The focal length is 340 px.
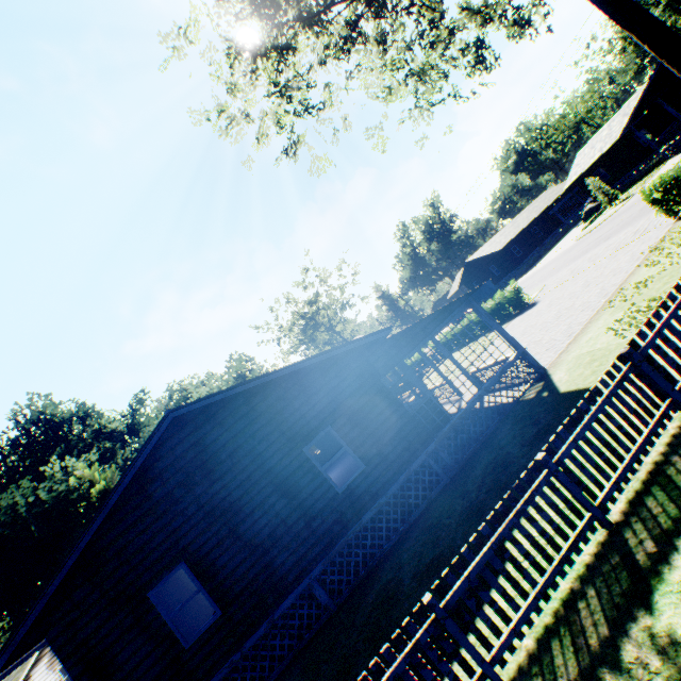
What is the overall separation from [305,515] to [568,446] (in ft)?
22.4

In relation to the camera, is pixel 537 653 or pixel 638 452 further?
pixel 638 452

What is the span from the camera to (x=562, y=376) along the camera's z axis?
33.0ft

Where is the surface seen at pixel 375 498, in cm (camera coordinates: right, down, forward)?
(98, 447, 962)

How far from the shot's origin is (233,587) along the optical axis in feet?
28.3

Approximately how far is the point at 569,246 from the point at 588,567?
3557 centimetres

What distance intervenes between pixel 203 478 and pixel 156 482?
47.1 inches

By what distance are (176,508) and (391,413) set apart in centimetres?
642

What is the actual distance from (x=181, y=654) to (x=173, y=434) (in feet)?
16.8

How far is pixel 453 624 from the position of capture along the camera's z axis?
421 cm

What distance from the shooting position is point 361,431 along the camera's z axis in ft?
33.1

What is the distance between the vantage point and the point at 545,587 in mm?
4500

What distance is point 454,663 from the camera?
4.88 meters

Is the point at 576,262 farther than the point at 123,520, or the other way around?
the point at 576,262

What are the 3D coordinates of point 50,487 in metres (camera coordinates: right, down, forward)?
(-28.13, 14.30, 33.03)

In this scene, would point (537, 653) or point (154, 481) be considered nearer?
point (537, 653)

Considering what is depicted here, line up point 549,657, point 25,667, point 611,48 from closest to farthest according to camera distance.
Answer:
point 549,657, point 25,667, point 611,48

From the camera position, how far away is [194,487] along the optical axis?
9.16m

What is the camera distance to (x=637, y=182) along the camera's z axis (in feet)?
110

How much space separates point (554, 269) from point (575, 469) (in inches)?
1034

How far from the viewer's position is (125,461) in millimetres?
47812

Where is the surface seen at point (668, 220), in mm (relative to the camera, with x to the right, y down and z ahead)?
(14348, -5232, 14883)

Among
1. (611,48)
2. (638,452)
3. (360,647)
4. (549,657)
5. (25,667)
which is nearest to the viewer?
(549,657)
